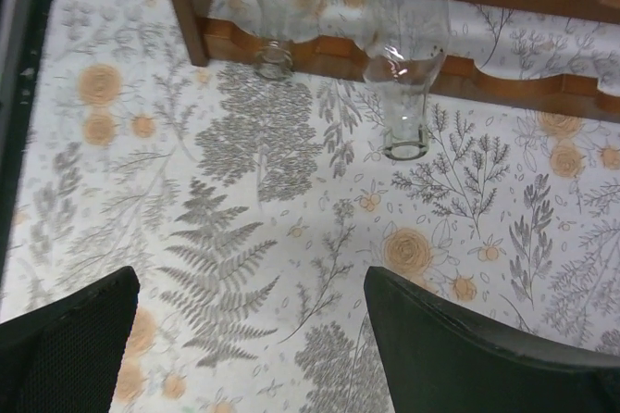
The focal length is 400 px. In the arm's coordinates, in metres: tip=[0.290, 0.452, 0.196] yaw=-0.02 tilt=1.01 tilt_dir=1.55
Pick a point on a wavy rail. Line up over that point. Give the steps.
Wavy rail: pixel (565, 94)
Where the gripper would land: (254, 279)
Offset right in the picture ≈ 0.245 m
Offset up in the picture ≈ 0.143 m
Picture right, in the arm's axes = (cos(yaw), sin(yaw)) = (cos(-0.02), sin(-0.02)) = (1.000, -0.020)
Picture up, in the arm's axes = (-sin(yaw), cos(yaw)) = (0.020, 1.000)
Move = offset right × picture right + offset up × picture up = 0.245 × (1.000, -0.020) + 0.143 × (0.020, 1.000) = (0.248, 0.138) m
Goal = tip + move = (0.290, 0.452) + (0.248, 0.138) = (0.538, 0.590) m
Length of the move = √(0.248² + 0.138²) = 0.284 m
Lined up before the move (within 0.02 m)? 0.284 ≥ 0.02, so no
